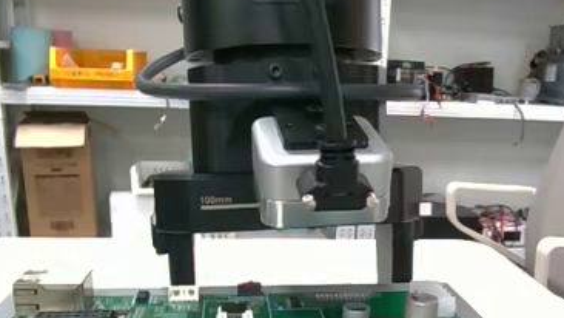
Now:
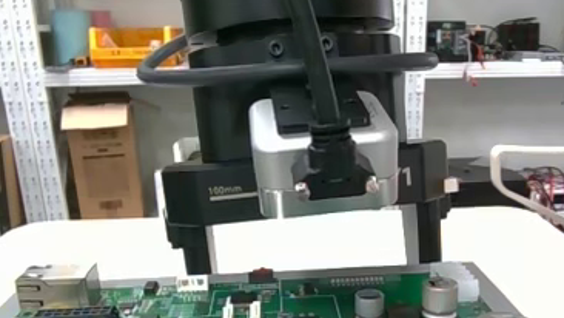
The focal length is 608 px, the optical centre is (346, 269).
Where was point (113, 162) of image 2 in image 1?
[67, 182]
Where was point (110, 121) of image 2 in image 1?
[66, 140]
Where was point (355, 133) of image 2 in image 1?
[357, 153]
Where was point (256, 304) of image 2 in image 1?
[248, 313]
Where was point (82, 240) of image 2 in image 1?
[42, 256]
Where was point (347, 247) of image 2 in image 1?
[311, 273]
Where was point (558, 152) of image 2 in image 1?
[510, 190]
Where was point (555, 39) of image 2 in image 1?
[508, 83]
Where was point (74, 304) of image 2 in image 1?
[71, 308]
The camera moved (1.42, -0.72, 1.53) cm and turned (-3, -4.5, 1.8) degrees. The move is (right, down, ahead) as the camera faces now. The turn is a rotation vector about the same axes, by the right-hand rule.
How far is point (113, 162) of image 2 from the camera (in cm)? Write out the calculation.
Same point in image 1: (67, 182)
Lens distortion: small
Corrected for the turn = (67, 182) rotated by (3, 4.5, -1.8) degrees = (118, 160)
Disparity in x = 118 - 113 = 5 px, too small to triangulate
Estimated depth ≈ 239.3 cm
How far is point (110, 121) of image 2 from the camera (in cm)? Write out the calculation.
Same point in image 1: (66, 140)
Lens distortion: small
Corrected for the turn = (66, 140) rotated by (3, 4.5, -1.8) degrees = (115, 119)
Disparity in x = 115 - 110 = 5 px, too small to triangulate
Estimated depth ≈ 228.8 cm
